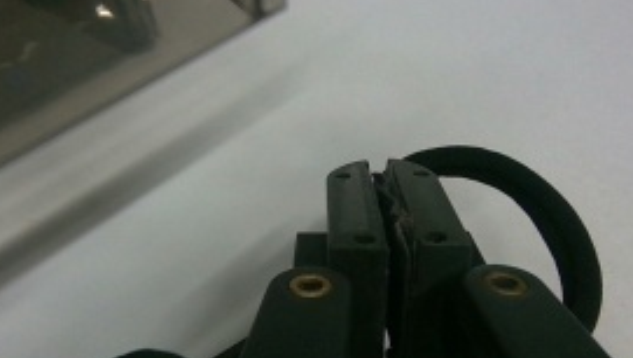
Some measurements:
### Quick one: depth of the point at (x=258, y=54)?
Around 7.2 inches.

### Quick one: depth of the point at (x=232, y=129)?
Around 6.6 inches.

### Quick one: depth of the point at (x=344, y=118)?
Around 6.7 inches.

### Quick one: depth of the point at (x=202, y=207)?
Around 6.0 inches.

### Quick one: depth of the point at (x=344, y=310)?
Around 2.6 inches.

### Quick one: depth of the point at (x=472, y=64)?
Around 7.3 inches.

